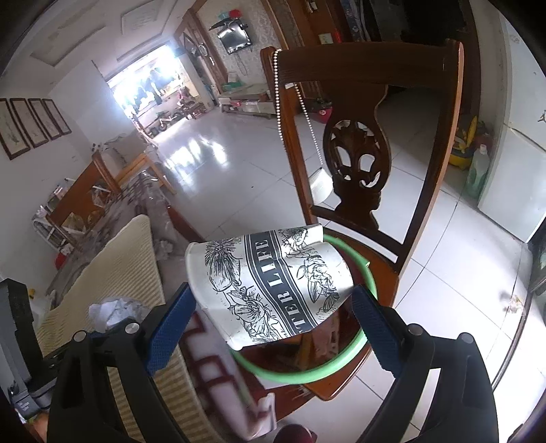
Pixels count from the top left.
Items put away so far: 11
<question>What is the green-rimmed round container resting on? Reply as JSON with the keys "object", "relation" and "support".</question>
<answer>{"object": "green-rimmed round container", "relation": "on", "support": "wooden chair"}</answer>
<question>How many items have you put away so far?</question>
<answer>11 items</answer>
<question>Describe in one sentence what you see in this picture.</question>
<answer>A black gripper holds a printed white object above a wooden chair in a room with a pale tiled floor, with a cloth-covered surface to the left and a bright opening in the background.</answer>
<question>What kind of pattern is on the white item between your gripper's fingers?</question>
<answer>Black leafy line drawings</answer>
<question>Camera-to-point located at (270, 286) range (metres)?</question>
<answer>Roughly 0.11 meters from the viewpoint.</answer>
